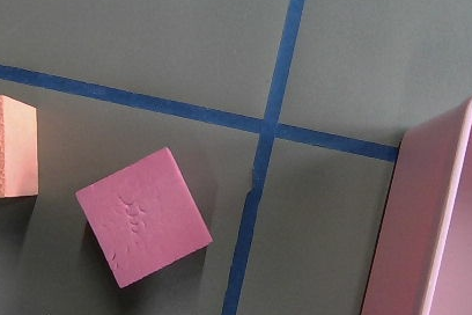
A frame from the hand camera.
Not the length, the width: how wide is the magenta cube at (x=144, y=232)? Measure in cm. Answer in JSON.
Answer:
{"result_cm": 5.9}
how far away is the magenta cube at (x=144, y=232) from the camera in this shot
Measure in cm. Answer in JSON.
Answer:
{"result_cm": 30.8}
